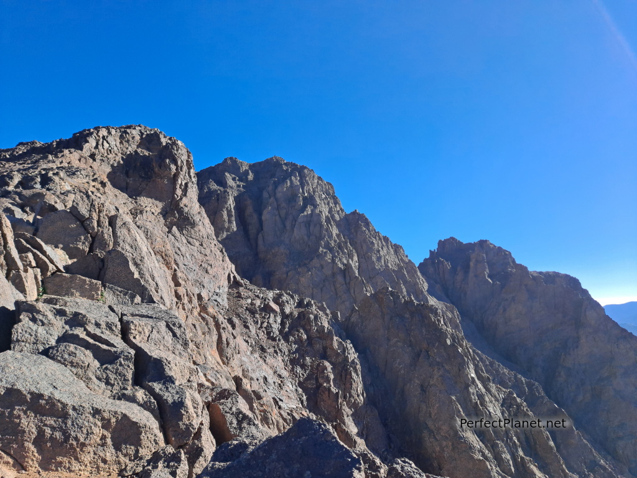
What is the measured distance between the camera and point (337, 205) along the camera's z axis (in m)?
63.9

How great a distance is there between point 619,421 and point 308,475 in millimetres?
55853

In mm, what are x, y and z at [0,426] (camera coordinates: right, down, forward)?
(-4728, 2778, 6734)

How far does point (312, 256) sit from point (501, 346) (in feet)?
102

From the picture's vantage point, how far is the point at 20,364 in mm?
7633

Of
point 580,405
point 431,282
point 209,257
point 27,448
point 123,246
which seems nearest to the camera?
point 27,448

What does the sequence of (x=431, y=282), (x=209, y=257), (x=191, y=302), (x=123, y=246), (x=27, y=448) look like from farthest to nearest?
(x=431, y=282)
(x=209, y=257)
(x=191, y=302)
(x=123, y=246)
(x=27, y=448)

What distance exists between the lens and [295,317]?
28500 millimetres

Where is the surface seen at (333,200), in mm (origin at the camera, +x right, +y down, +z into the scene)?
(2060, -5479, 63875)

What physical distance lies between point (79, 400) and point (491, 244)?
255 feet

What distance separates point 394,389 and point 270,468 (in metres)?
24.9

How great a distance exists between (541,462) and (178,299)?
1074 inches

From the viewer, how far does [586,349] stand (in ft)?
183

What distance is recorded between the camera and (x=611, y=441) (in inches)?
1836

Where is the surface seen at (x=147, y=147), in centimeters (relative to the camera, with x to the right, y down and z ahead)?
(-1096, -583, 2898)

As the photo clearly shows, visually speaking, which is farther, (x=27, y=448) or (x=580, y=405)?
(x=580, y=405)

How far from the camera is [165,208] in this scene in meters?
26.0

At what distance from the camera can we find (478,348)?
2389 inches

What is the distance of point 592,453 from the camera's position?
125ft

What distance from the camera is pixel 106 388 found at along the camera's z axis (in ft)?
27.2

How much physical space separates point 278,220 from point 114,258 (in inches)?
1608

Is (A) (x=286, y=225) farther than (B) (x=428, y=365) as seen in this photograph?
Yes

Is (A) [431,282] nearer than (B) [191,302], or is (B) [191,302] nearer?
(B) [191,302]
